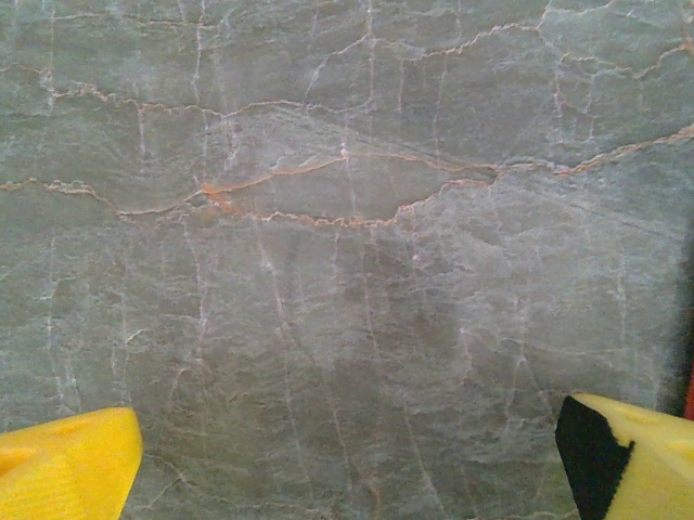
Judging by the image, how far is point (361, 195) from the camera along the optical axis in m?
0.11

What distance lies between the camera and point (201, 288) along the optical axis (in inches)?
4.31

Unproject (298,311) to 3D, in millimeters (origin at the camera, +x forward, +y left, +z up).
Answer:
(106, 11, -13)

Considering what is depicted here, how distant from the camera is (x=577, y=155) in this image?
0.10 metres

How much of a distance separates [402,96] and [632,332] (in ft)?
0.25

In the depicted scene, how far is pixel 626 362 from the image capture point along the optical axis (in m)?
0.10

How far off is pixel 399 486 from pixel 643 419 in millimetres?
54

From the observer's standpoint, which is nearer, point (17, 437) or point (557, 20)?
point (17, 437)

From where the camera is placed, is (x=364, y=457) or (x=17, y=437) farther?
(x=364, y=457)

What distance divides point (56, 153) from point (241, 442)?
9.3cm

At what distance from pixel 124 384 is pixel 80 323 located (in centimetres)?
2.0

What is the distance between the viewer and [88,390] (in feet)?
0.37

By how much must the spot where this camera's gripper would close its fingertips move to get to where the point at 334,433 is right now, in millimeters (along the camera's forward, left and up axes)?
(10, 3, -7)

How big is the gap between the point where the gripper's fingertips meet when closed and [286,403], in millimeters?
19

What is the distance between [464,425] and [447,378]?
1.1 cm

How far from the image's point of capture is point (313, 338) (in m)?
0.10

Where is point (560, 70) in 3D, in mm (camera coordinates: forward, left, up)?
(101, -52, 46)

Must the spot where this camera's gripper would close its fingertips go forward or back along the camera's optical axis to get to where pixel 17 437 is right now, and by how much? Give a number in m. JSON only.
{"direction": "back", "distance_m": 0.018}

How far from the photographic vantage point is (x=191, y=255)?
0.11 m

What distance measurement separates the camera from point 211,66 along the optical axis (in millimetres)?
113

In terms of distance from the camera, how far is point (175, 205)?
0.11 metres

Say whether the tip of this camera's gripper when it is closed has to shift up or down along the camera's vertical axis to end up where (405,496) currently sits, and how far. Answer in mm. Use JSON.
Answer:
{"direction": "down", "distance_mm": 21}

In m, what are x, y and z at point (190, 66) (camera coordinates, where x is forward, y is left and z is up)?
(0.113, 0.041, 0.052)

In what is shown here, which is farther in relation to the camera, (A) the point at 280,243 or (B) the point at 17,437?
(A) the point at 280,243

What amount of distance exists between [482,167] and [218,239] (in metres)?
0.07
